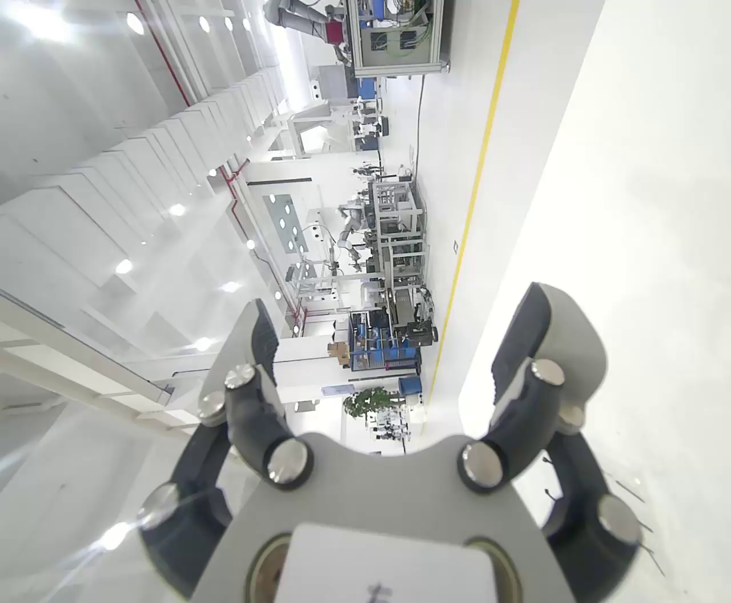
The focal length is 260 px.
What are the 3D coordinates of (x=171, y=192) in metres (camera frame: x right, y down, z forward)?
(-2.764, -1.151, 3.257)

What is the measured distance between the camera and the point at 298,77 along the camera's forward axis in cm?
638.2

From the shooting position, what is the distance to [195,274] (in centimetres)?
456.5

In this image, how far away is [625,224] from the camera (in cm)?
23.5

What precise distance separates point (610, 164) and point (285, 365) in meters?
6.72

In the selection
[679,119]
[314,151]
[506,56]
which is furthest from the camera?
[314,151]

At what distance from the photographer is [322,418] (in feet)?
23.35

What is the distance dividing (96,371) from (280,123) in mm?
6516

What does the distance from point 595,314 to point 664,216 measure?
0.11m

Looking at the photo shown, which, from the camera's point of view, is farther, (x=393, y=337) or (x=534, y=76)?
(x=393, y=337)

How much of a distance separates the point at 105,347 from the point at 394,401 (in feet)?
16.35

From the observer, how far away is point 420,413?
632.6 cm

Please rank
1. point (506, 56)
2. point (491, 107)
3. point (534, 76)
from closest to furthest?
point (534, 76) → point (506, 56) → point (491, 107)

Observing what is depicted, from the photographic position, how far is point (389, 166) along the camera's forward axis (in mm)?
7032

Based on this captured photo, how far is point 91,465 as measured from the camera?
291.6cm

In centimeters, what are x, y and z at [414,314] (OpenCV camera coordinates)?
(52.1, 62.6, 487.6)

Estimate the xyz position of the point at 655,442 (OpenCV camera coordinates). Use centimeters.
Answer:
(23.3, 13.9, 22.0)

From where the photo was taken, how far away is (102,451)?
3.04 m

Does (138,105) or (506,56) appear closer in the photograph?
(506,56)

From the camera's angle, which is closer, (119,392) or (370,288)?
(119,392)

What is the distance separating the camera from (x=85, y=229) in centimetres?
232.6

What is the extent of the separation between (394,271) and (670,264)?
464.5 cm

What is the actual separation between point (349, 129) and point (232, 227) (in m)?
3.85
